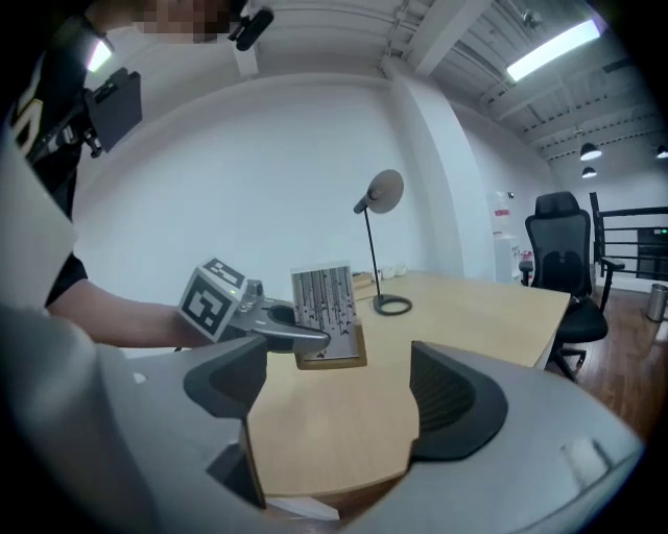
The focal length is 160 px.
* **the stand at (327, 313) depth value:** 15.9 cm
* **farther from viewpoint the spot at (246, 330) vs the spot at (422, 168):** The spot at (422, 168)
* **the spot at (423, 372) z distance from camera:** 6.5 cm
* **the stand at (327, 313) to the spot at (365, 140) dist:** 140.8 cm
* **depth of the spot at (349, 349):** 15.3 cm
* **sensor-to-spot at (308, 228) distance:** 103.2 cm
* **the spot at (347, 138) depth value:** 103.4 cm
